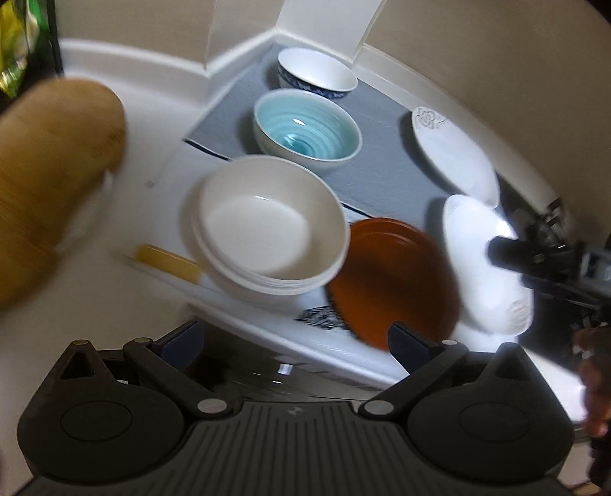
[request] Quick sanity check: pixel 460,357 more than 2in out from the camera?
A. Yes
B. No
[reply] A. Yes
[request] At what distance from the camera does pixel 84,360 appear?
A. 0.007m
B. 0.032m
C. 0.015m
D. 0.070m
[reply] D. 0.070m
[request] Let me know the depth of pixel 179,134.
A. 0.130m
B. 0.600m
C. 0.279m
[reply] C. 0.279m
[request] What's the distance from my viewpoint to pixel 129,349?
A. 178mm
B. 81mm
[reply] B. 81mm
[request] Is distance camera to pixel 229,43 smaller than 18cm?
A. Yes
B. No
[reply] B. No
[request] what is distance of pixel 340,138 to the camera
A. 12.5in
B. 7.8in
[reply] A. 12.5in
